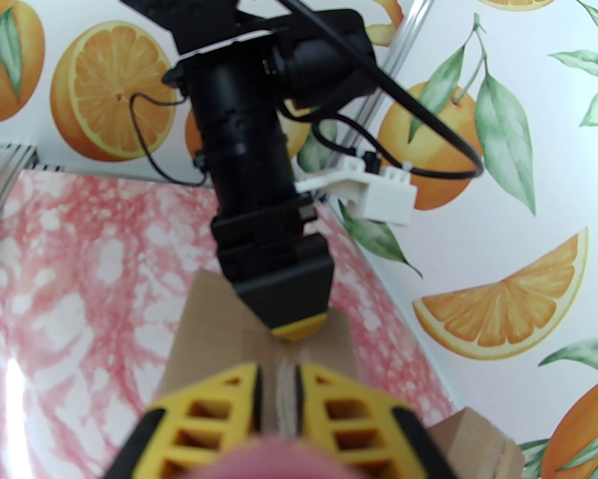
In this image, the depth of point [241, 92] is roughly 17.4 cm.
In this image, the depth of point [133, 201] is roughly 49.6 cm.
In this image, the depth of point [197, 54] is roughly 16.8 cm.
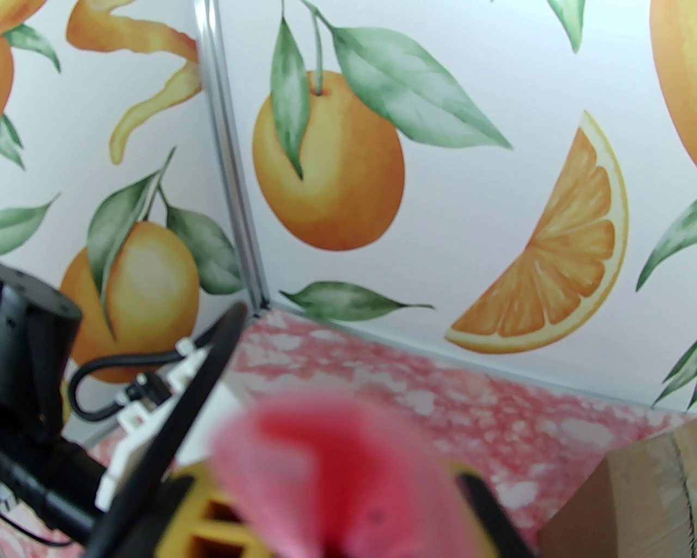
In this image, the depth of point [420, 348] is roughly 54.7 cm.
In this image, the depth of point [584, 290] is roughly 35.5 cm.
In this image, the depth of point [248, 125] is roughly 56.9 cm.
